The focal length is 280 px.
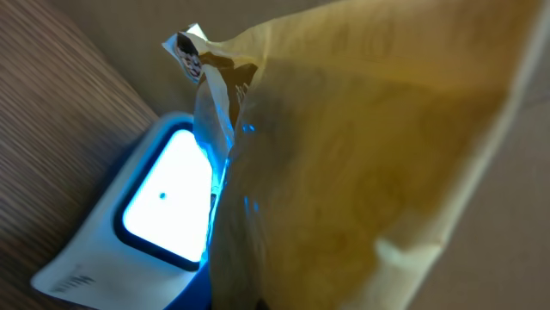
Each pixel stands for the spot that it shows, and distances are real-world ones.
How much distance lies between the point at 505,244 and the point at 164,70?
1.163ft

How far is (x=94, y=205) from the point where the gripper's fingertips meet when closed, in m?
0.111

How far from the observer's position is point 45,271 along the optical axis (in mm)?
145

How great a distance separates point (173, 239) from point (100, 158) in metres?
0.105

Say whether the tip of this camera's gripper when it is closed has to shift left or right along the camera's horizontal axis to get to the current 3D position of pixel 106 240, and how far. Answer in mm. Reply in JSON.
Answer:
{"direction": "left", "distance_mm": 87}

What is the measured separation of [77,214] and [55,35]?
6.09 inches

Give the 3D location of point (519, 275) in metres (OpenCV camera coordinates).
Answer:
(0.239, 0.117, 0.267)

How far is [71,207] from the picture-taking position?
0.194m

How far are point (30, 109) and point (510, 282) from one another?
1.465 feet

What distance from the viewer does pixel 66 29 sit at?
24.3 cm

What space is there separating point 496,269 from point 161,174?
0.319 metres

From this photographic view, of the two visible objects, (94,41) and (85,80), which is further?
(94,41)

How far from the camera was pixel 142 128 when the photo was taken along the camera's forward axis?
0.861 feet

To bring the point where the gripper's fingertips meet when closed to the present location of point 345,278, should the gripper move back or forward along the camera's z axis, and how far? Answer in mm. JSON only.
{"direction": "back", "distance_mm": 45}

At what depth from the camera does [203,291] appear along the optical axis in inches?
2.40

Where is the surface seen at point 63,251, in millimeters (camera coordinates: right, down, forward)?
(-105, 49, 139)

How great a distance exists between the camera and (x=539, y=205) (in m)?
0.226

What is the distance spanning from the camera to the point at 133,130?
0.837ft

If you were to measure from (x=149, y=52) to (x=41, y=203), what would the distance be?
0.151 metres

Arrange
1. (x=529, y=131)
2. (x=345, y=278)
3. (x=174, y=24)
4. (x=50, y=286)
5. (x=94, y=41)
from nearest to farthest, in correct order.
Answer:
(x=345, y=278), (x=50, y=286), (x=529, y=131), (x=174, y=24), (x=94, y=41)

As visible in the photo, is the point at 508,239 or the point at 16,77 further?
the point at 508,239

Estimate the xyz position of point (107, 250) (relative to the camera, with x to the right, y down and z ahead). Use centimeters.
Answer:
(-8.6, 5.1, 14.5)

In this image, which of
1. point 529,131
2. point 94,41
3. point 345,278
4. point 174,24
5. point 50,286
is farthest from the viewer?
point 94,41

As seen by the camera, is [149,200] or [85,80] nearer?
[149,200]

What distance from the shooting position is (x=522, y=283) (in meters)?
0.272

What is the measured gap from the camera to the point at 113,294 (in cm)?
16.2

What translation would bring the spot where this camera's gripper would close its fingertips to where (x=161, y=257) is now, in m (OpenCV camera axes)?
(-0.065, 0.026, 0.069)
